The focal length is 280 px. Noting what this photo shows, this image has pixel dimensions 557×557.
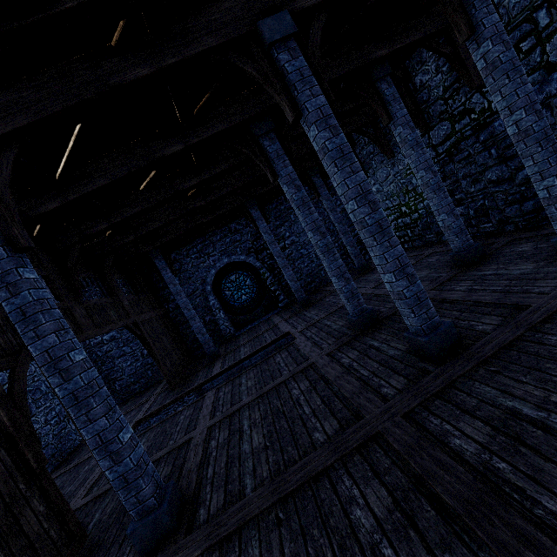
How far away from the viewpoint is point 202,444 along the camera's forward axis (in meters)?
5.39

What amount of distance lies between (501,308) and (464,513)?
350 centimetres

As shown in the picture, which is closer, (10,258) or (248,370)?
(10,258)

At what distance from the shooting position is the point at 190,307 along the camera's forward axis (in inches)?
472

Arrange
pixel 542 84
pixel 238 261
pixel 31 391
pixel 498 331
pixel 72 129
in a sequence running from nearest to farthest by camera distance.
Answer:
pixel 498 331 < pixel 72 129 < pixel 542 84 < pixel 31 391 < pixel 238 261

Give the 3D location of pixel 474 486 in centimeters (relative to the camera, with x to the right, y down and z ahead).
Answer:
(160, 170, 227)

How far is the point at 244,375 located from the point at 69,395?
5072mm

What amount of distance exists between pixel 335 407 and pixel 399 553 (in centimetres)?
219

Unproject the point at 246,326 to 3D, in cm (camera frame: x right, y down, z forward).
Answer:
(-181, 275, 1586)

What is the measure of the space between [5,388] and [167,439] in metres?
6.69

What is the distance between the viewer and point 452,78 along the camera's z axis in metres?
7.75

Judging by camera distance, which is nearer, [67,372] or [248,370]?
[67,372]

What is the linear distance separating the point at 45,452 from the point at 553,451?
12802 millimetres

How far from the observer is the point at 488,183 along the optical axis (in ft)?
26.0

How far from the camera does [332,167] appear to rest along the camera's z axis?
4113 mm

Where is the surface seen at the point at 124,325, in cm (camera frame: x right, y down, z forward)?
(-500, 152, 907)

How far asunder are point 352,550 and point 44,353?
3.91m

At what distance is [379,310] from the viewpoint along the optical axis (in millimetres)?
7406

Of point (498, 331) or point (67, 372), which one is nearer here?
point (67, 372)

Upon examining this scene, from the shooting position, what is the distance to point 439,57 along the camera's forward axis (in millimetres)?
7785

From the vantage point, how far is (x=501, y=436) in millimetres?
2580

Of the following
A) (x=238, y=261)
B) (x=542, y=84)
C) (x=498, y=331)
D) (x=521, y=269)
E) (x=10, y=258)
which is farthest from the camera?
(x=238, y=261)

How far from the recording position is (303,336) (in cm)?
872
